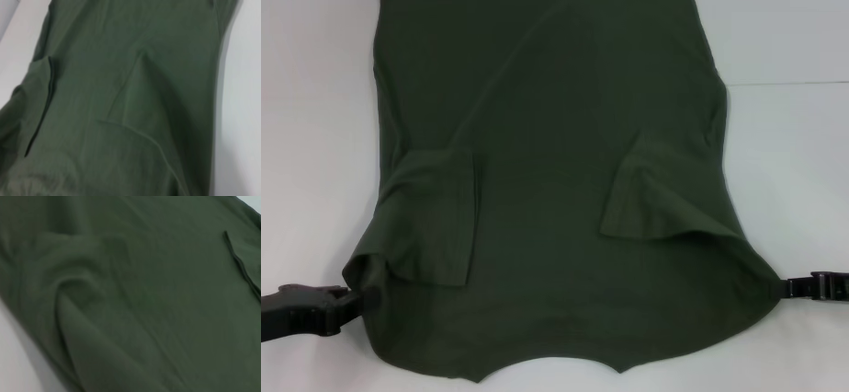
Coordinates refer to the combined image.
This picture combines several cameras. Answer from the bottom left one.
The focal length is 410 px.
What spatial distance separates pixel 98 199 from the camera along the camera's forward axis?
0.453m

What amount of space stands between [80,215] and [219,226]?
22.2cm

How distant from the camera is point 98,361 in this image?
0.250m

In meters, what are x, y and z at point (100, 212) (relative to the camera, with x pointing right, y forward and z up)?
(-0.031, 0.433, 0.087)

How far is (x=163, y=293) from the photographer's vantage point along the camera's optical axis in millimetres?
368

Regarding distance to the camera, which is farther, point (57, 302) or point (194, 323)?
point (194, 323)

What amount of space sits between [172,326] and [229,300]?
0.102 metres

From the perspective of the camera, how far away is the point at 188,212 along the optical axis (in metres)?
0.538

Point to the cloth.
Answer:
[143, 282]

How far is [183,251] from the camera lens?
1.469ft

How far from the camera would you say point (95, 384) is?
9.60 inches

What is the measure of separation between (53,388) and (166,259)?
0.210 meters

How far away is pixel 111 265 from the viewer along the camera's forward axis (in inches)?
14.35

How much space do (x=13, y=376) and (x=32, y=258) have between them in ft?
0.342

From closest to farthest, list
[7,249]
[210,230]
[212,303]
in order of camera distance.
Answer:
[7,249] < [212,303] < [210,230]

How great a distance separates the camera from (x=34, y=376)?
9.73 inches

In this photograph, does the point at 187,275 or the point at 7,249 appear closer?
the point at 7,249

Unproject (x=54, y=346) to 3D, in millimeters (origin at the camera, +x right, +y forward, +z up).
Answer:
(-47, 262, -33)
